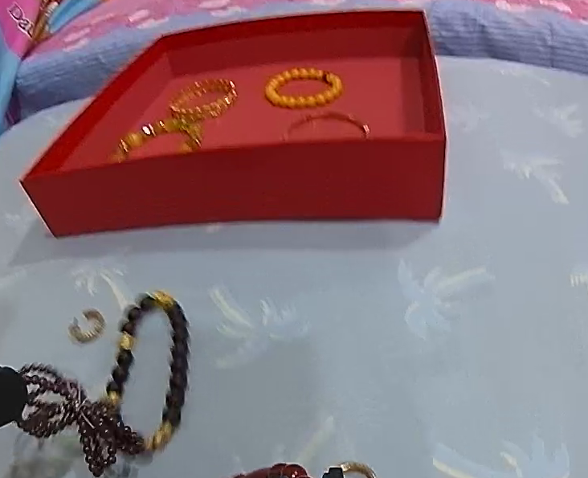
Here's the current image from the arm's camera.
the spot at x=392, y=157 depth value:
22.8 centimetres
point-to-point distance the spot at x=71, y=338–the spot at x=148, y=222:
8.2 centimetres
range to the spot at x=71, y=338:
23.4 centimetres
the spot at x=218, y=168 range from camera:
24.9 centimetres
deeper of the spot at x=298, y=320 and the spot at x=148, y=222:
The spot at x=148, y=222
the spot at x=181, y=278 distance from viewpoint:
25.0 centimetres
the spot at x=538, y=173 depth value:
27.6 centimetres
